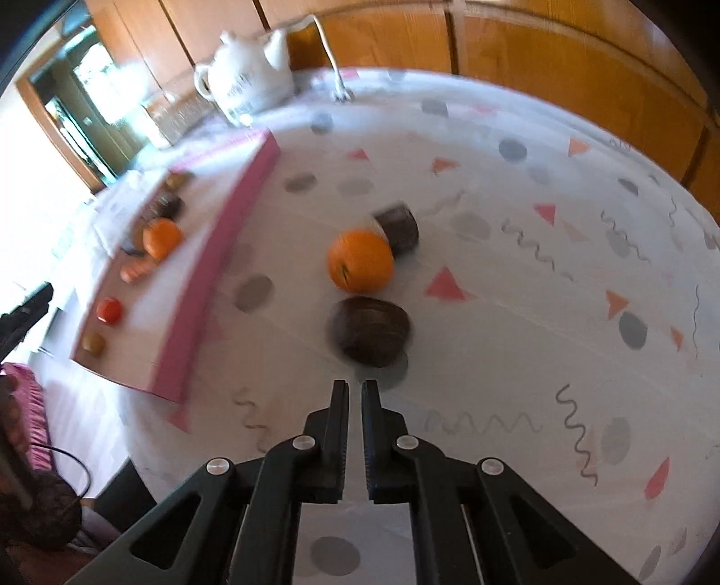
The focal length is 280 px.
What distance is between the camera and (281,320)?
177mm

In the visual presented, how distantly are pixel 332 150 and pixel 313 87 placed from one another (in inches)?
11.62

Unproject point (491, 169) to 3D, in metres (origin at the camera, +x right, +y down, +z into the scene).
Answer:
(0.129, -0.135, 0.211)

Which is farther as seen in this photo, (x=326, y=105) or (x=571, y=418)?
(x=326, y=105)

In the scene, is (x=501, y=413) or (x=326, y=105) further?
(x=326, y=105)

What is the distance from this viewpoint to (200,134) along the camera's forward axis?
0.443 meters

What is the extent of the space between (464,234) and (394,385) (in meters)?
0.119

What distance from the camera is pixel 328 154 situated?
25.7cm

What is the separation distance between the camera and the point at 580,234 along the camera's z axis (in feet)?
0.543

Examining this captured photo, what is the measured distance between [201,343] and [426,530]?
0.188 meters

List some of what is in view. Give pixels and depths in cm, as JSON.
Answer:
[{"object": "dark round fruit", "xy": [371, 330], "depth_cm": 13.6}]

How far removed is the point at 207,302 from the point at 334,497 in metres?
0.177

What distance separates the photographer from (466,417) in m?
0.131

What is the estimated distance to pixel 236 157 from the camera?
29.3 cm

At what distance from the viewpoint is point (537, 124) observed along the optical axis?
0.187m

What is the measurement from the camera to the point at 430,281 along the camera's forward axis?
6.79 inches

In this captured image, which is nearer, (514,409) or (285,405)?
(514,409)

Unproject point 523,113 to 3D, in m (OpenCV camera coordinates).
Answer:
(0.210, -0.249, 0.227)
